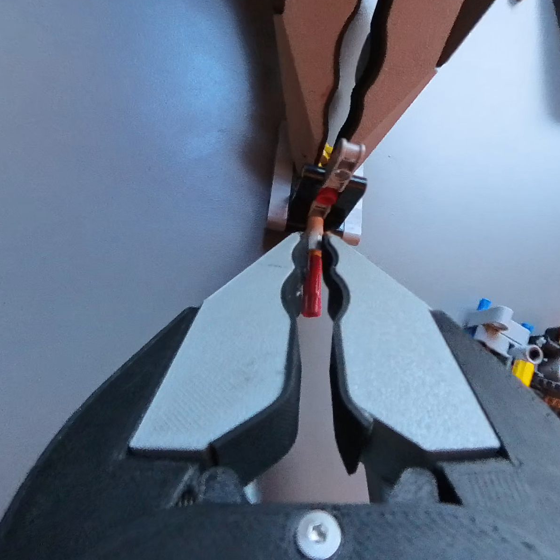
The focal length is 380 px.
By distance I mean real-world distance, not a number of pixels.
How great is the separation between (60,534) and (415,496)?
0.051 m

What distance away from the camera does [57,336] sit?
0.142 metres

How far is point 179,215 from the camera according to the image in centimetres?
16.0

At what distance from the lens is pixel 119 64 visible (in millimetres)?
171

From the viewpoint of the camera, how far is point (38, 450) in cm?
13.4

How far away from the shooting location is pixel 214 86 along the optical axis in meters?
0.177

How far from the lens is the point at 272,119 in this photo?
178 millimetres

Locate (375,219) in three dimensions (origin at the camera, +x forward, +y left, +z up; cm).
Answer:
(17.6, -4.7, 2.9)

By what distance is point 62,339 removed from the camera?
14.3 centimetres

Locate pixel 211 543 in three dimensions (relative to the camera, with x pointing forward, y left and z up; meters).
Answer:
(0.051, 0.008, -0.034)

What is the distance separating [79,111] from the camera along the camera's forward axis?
16.3 cm

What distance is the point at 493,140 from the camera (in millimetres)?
201

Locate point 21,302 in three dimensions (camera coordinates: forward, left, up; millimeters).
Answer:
(143, 88, -7)

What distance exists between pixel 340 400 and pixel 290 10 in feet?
0.410

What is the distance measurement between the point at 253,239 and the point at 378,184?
0.068m
